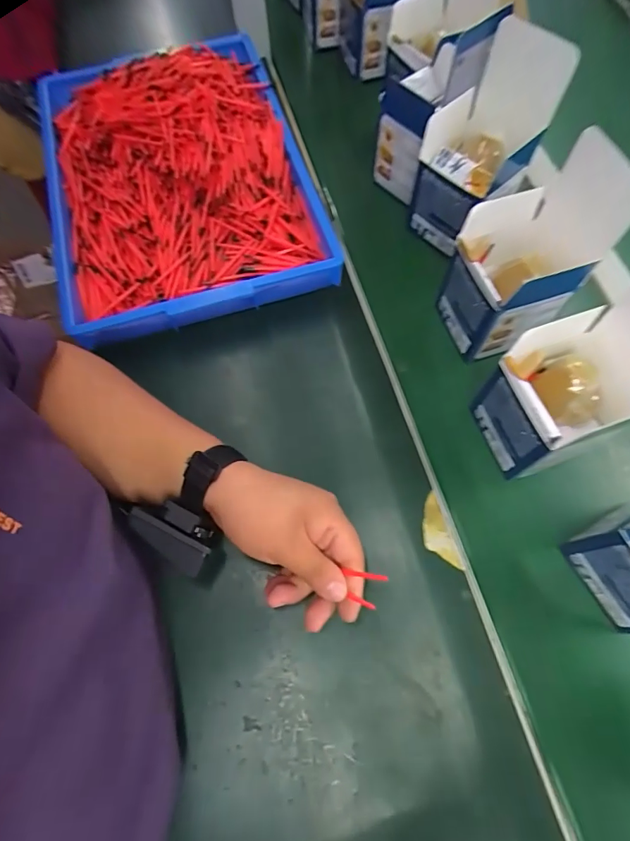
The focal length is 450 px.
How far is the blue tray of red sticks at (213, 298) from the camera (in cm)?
50.8
